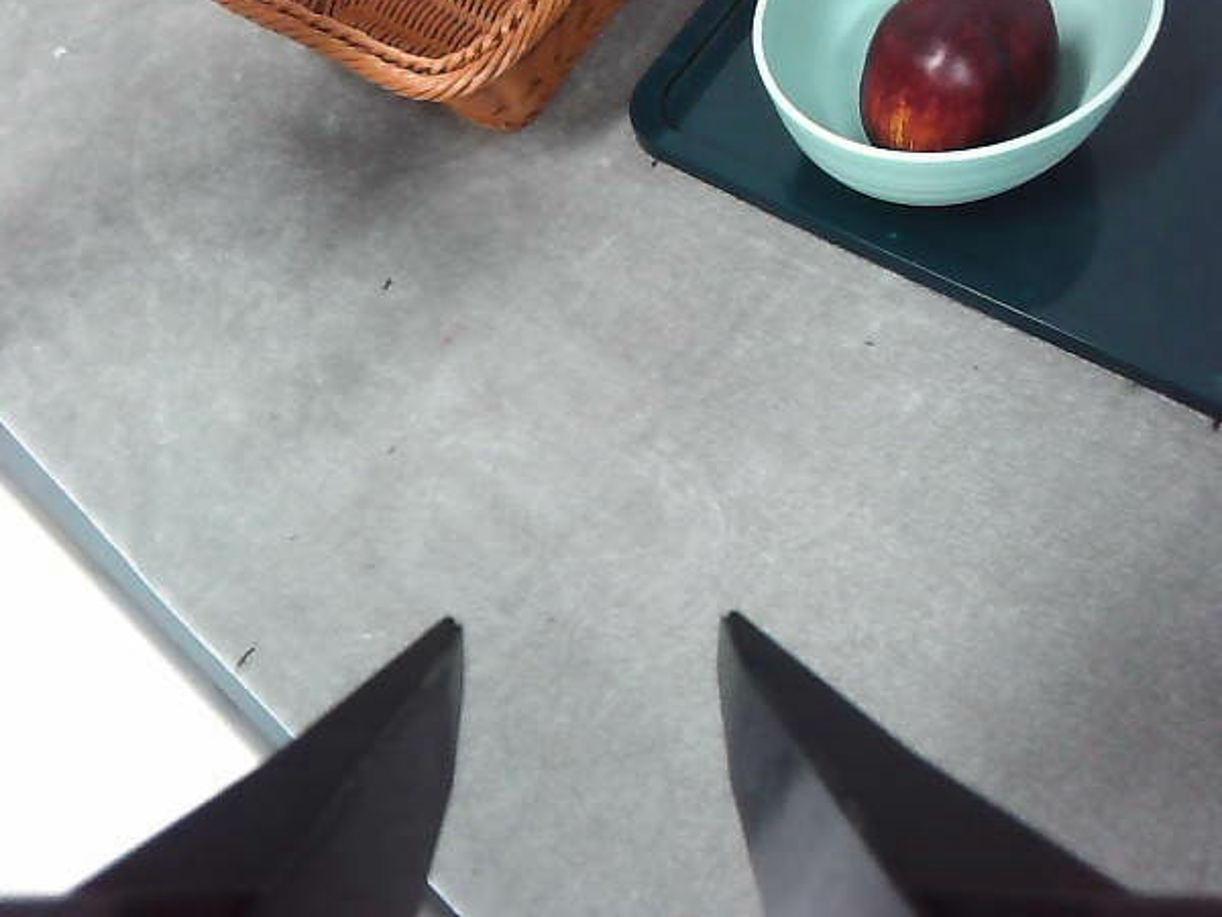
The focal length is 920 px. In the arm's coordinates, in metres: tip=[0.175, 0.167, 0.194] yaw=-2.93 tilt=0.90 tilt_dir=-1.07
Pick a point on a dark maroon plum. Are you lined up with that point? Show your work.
Dark maroon plum: at (958, 56)
Where the gripper would land if it went straight down: (784, 790)
Error right in the picture ≈ 0.080 m
Error up in the picture ≈ 0.203 m
Picture right, in the arm's axes = (cos(yaw), sin(yaw)) = (cos(-2.93), sin(-2.93)) = (-0.978, -0.210)
Picture up, in the arm's axes = (-sin(yaw), cos(yaw)) = (0.210, -0.978)
Move = error right × picture right + error up × picture up = 0.080 × (-0.978, -0.210) + 0.203 × (0.210, -0.978) = (-0.036, -0.215) m
Goal = tip + move = (0.175, 0.167) + (-0.036, -0.215) = (0.139, -0.048) m
Length of the move = √((-0.036)² + (-0.215)²) = 0.218 m
Lined up (within 0.02 m)? 0.218 ≥ 0.02, so no
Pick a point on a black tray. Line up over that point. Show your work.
Black tray: at (1121, 265)
Where the gripper would land if it went straight down: (784, 790)
Error right in the picture ≈ 0.122 m
Error up in the picture ≈ 0.154 m
Picture right, in the arm's axes = (cos(yaw), sin(yaw)) = (cos(-2.93), sin(-2.93)) = (-0.978, -0.210)
Picture up, in the arm's axes = (-sin(yaw), cos(yaw)) = (0.210, -0.978)
Move = error right × picture right + error up × picture up = 0.122 × (-0.978, -0.210) + 0.154 × (0.210, -0.978) = (-0.087, -0.176) m
Goal = tip + move = (0.175, 0.167) + (-0.087, -0.176) = (0.088, -0.009) m
Length of the move = √((-0.087)² + (-0.176)²) = 0.196 m
Lined up before the move (within 0.02 m)? 0.196 ≥ 0.02, so no
